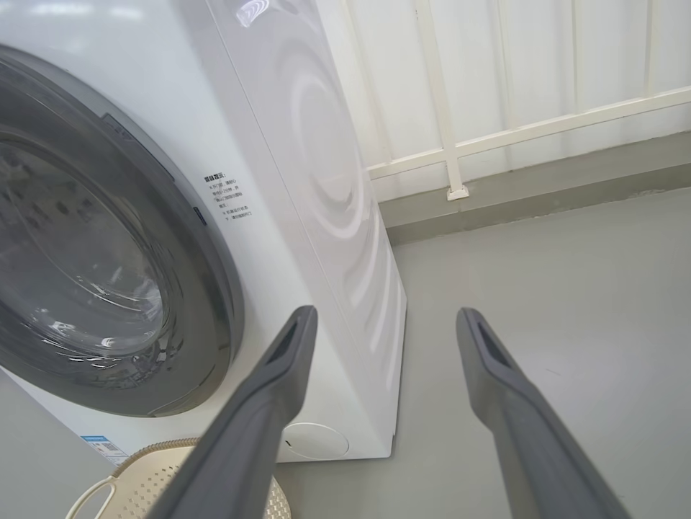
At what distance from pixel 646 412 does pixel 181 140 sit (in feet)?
2.030

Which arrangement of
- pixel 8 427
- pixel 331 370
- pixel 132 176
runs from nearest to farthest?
pixel 132 176 → pixel 331 370 → pixel 8 427

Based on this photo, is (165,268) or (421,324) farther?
(421,324)

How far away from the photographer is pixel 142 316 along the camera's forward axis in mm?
526

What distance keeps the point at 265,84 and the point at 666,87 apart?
42.55 inches

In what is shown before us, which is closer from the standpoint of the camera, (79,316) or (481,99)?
(79,316)

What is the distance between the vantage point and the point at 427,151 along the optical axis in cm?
105.0

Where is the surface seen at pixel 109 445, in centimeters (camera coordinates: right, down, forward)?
(-42.1, 33.1, 65.7)

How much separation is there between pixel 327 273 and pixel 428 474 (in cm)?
31.2

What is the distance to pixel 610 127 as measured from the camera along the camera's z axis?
959 millimetres

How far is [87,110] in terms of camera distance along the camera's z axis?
0.279 m

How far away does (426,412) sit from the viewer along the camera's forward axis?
0.559 meters

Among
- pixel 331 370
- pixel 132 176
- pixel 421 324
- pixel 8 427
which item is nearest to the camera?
pixel 132 176

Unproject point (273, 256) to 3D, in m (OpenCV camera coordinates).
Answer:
(-0.069, -0.004, 0.355)

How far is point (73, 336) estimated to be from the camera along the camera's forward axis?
0.512 metres

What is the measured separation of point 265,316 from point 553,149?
40.77 inches

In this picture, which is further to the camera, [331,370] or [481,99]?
[481,99]

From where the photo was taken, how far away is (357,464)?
0.533 m

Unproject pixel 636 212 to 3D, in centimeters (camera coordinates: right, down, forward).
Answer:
(70.3, -11.4, 78.6)

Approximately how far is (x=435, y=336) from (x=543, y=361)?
0.203 meters

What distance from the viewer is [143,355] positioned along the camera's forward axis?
0.462m

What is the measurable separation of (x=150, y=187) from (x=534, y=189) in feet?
3.176

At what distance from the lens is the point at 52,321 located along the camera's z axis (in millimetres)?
513
